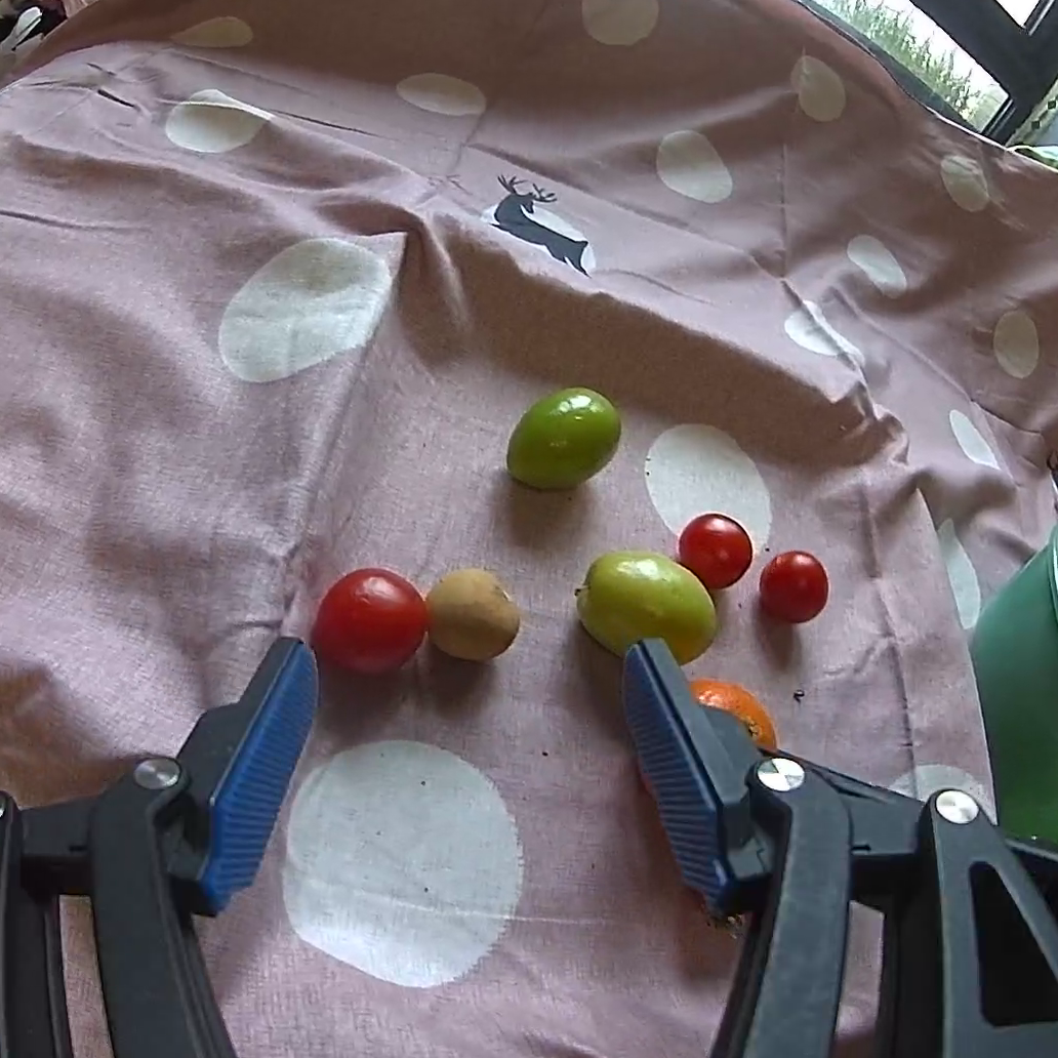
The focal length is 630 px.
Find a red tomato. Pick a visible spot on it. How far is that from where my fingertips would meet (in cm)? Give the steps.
Where the fingertips would meet: at (479, 656), depth ≈ 13.1 cm
Red tomato: at (368, 619), depth ≈ 15.8 cm
Ahead = object depth - fingertip depth = 15.8 - 13.1 = 2.7 cm
Right of the fingertips ≈ -2.8 cm
Down from the fingertips ≈ -0.2 cm
Total distance = sqrt(ahead^2 + right^2 + down^2) = sqrt(2.7^2 + (-2.8)^2 + (-0.2)^2) = 3.9 cm
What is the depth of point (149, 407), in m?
0.188
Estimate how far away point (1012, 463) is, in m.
0.424
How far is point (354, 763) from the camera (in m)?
0.155
